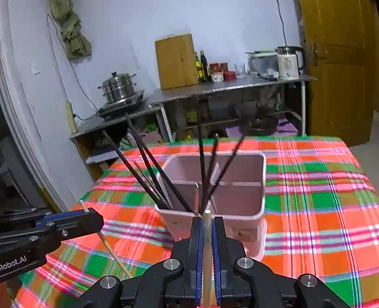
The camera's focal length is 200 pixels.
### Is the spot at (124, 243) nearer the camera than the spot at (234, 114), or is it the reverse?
spot at (124, 243)

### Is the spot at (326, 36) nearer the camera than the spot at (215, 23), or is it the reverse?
spot at (326, 36)

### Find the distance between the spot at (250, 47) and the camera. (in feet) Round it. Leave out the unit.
5

